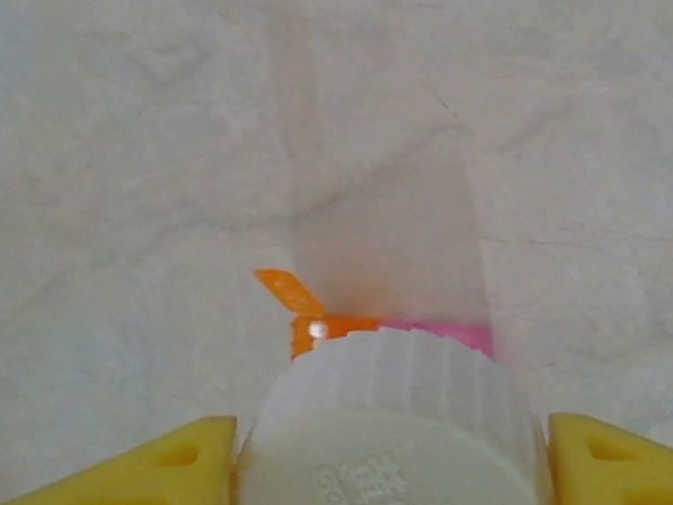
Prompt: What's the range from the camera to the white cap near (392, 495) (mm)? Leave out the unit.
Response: 80

